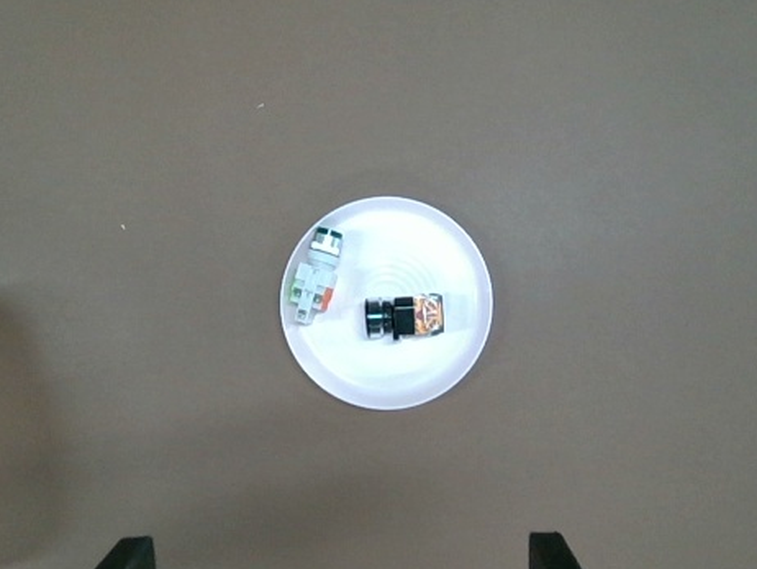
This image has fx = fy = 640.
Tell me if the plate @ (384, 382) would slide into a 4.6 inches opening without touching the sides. No
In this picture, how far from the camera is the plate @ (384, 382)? 22.2 inches
